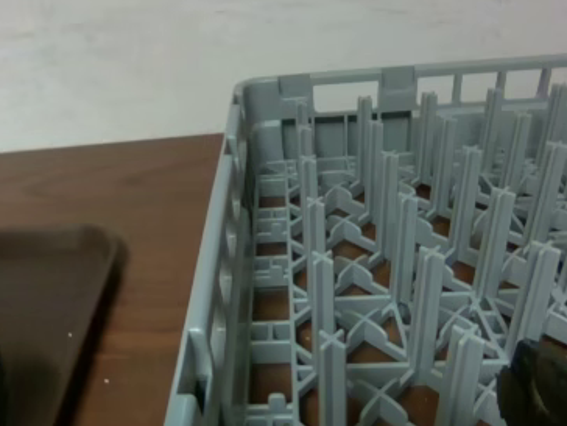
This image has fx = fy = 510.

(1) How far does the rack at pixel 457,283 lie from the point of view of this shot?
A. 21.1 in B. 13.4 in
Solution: B. 13.4 in
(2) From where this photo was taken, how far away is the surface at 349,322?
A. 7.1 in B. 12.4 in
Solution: B. 12.4 in
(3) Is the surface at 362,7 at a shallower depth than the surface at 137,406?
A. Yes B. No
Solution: B. No
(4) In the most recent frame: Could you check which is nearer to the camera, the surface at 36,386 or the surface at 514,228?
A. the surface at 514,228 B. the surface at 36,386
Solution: B. the surface at 36,386
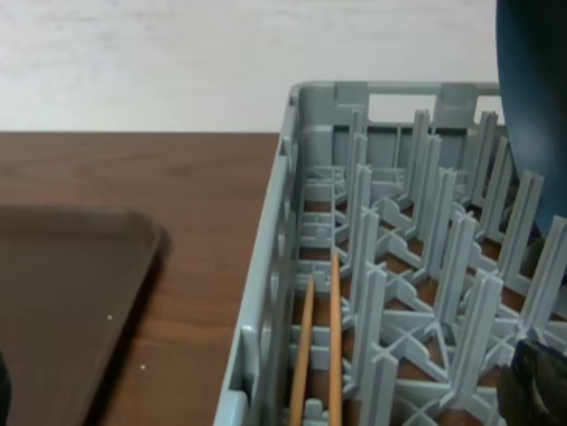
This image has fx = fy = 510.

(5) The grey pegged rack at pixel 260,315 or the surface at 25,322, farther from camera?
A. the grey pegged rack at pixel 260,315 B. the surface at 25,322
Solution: B. the surface at 25,322
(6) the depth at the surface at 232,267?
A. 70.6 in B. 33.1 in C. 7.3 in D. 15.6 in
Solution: D. 15.6 in
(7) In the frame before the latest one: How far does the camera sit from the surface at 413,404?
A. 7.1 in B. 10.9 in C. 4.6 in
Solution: B. 10.9 in
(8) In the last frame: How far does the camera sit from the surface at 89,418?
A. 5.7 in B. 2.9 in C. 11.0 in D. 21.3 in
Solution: C. 11.0 in
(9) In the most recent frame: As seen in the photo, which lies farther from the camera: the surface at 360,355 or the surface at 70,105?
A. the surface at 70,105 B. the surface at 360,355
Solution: A. the surface at 70,105
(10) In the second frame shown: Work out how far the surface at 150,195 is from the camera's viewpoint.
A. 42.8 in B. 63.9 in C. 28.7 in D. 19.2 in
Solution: D. 19.2 in
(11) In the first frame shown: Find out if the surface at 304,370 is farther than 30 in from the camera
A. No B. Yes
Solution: A. No
